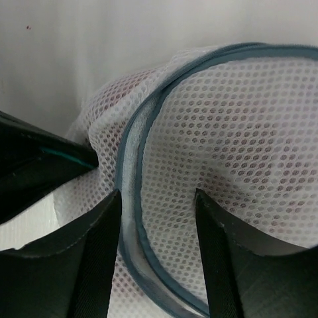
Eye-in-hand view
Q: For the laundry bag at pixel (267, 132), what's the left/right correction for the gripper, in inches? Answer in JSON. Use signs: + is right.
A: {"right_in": 2.4}
